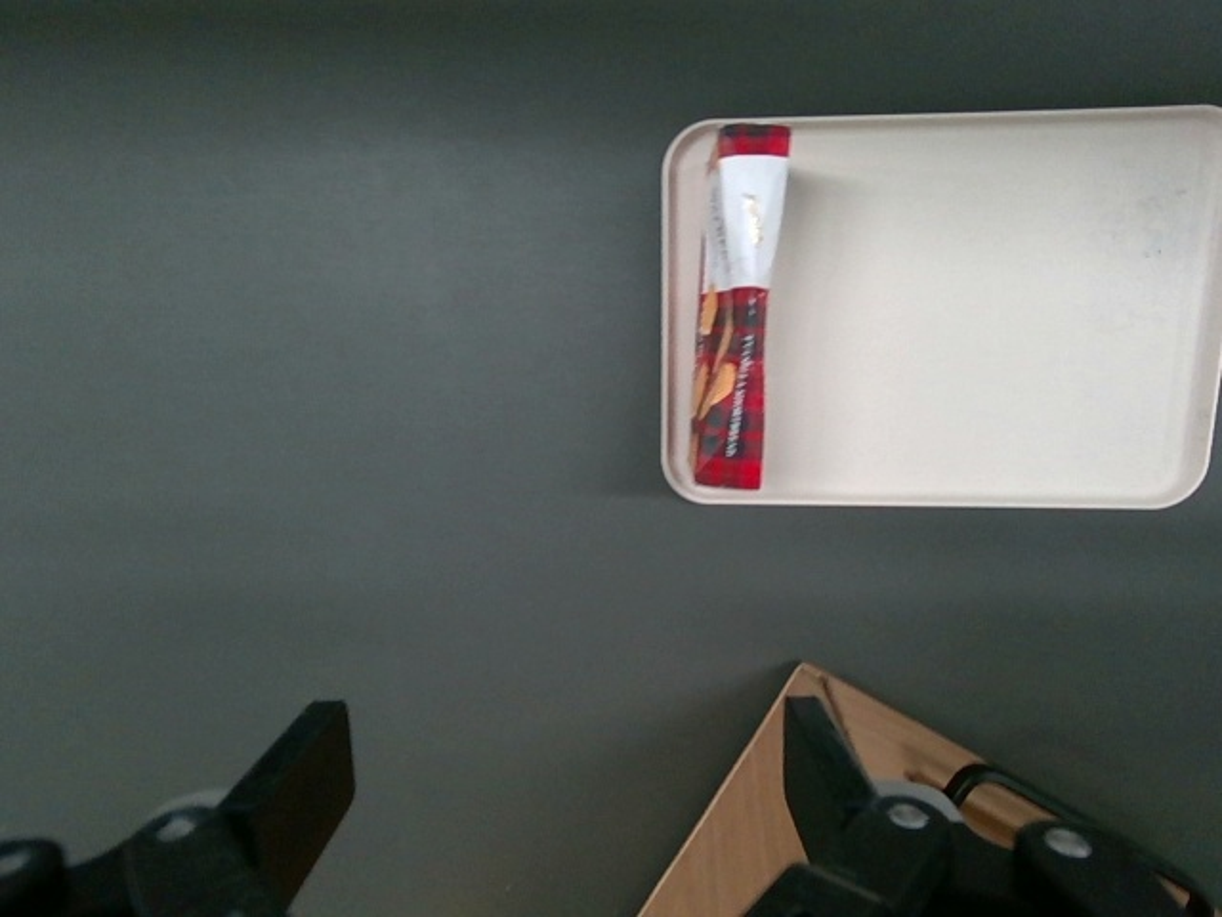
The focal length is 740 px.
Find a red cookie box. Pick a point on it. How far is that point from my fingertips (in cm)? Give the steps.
Where the fingertips would meet: pixel (561, 705), depth ≈ 16.3 cm
Red cookie box: pixel (739, 304), depth ≈ 43.6 cm
Forward = object depth − fingertip depth = 43.6 − 16.3 = 27.3 cm
Right of the fingertips ≈ 8.5 cm
Down from the fingertips ≈ -14.9 cm
Straight-line distance = √(forward² + right² + down²) = √(27.3² + 8.5² + (-14.9)²) = 32.2 cm
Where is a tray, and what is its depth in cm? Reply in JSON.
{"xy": [993, 323], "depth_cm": 50.8}
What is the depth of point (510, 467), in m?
0.56
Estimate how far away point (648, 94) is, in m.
0.50
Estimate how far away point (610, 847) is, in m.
0.61
